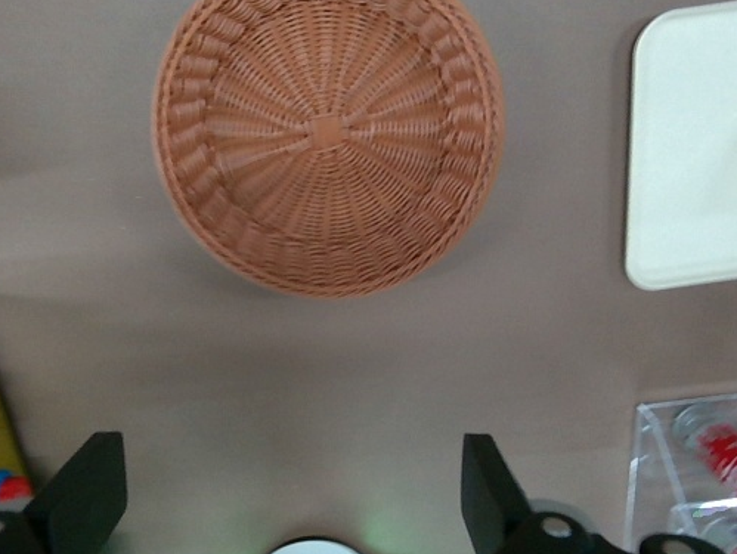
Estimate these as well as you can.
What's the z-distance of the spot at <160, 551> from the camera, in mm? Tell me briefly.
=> The range from the camera to the spot at <160, 551> is 696 mm.
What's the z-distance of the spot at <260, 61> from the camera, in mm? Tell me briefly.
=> The range from the camera to the spot at <260, 61> is 488 mm.
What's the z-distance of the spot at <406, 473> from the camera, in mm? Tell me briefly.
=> The range from the camera to the spot at <406, 473> is 677 mm.
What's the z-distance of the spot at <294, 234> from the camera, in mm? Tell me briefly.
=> The range from the camera to the spot at <294, 234> is 547 mm.
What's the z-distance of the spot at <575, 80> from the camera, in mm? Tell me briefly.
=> The range from the camera to the spot at <575, 80> is 526 mm.
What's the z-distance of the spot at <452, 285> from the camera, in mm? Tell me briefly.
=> The range from the camera to the spot at <452, 285> is 593 mm.
